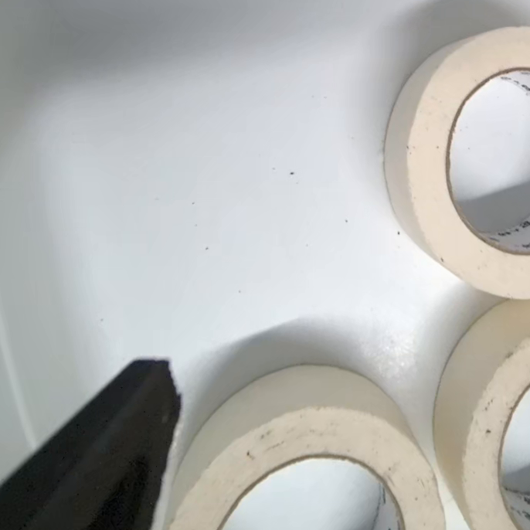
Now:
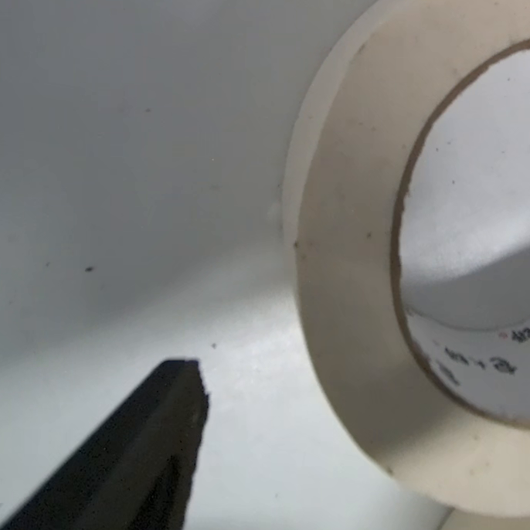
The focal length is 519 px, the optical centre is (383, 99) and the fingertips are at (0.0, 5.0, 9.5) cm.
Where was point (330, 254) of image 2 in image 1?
[424, 154]
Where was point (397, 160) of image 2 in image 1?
[450, 116]
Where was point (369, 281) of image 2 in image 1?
[440, 169]
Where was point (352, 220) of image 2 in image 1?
[431, 139]
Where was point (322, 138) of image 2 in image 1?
[418, 103]
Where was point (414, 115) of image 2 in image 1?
[457, 97]
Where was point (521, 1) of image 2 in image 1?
[504, 52]
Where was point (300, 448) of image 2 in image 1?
[387, 281]
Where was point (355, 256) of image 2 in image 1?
[431, 155]
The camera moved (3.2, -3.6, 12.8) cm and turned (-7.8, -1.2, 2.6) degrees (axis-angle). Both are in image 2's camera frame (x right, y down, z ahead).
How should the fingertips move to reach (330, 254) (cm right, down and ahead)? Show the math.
Same point in image 1: (424, 154)
Lens distortion: small
With the camera's turn undone = (424, 154) rotated by (7.8, 1.2, -2.6) degrees = (436, 81)
Disparity in y = 81 - 254 = -173 px
Pixels from centre = 81 - 99 = -18 px
Depth = (focal length * move down - pixels from centre * move ahead) / disparity = (519 * (-3.6) - (-18) * 12.8) / (-173) = (-1868.4 - (-230.4)) / (-173) = -1638 / (-173) = 9.5 cm
Right of the camera = (x - centre x) * depth / focal length = (330 - 383) * 9.5 / 519 = -1.0 cm
Down from the camera = (y - centre y) * depth / focal length = (254 - 99) * 9.5 / 519 = 2.8 cm
Offset = (right, down, depth) - fingertips = (-1.0, 2.8, 9.5) - (0.0, 5.0, 9.5) = (-1.0, -2.2, 0.0) cm
Would the fingertips close on that exact spot? no
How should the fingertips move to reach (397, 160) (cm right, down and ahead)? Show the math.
Same point in image 1: (450, 116)
Lens distortion: small
With the camera's turn undone = (450, 116) rotated by (7.8, 1.2, -2.6) degrees = (461, 42)
Disparity in y = 42 - 160 = -118 px
Pixels from centre = 42 - 99 = -57 px
Depth = (focal length * move down - pixels from centre * move ahead) / disparity = (519 * (-3.6) - (-57) * 12.8) / (-118) = (-1868.4 - (-729.6)) / (-118) = -1138.8 / (-118) = 9.7 cm
Right of the camera = (x - centre x) * depth / focal length = (397 - 383) * 9.7 / 519 = 0.3 cm
Down from the camera = (y - centre y) * depth / focal length = (160 - 99) * 9.7 / 519 = 1.1 cm
Offset = (right, down, depth) - fingertips = (0.3, 1.1, 9.7) - (0.0, 5.0, 9.5) = (0.3, -3.9, 0.2) cm
Would the fingertips close on that exact spot? no
